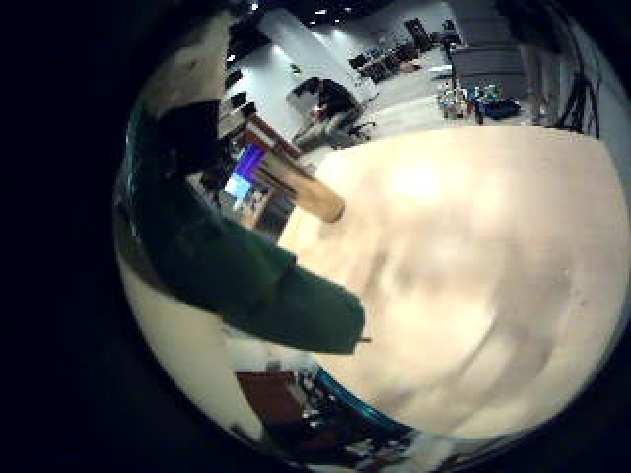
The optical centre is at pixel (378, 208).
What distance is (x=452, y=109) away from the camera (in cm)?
141.7

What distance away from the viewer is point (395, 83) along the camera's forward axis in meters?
3.29

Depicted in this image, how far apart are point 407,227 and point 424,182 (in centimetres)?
12.2

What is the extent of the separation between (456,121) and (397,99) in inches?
67.54

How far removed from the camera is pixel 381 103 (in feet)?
9.37

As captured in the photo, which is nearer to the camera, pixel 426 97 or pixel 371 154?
pixel 371 154

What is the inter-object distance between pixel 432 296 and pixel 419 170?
0.30 m

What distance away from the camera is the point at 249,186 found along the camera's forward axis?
1717 mm

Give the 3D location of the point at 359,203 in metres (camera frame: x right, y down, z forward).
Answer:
(-0.058, -0.013, 0.431)

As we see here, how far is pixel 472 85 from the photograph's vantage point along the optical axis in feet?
4.03

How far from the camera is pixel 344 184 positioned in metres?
0.53

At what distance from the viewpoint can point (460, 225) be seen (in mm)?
260

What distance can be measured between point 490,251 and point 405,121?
2.22m

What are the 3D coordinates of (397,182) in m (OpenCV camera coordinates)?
(0.049, -0.071, 0.398)

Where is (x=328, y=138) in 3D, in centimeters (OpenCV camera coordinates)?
(-81.5, -110.7, 215.7)

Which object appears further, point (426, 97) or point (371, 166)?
point (426, 97)

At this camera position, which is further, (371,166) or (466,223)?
(371,166)

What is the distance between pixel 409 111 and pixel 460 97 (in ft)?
3.06

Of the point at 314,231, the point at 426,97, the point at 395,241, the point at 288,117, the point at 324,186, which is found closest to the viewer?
the point at 395,241

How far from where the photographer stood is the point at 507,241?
0.20m

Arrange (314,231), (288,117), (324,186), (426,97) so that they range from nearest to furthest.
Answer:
(324,186) → (314,231) → (426,97) → (288,117)

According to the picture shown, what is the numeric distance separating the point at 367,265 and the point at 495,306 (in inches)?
10.25

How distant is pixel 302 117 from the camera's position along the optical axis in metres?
3.97
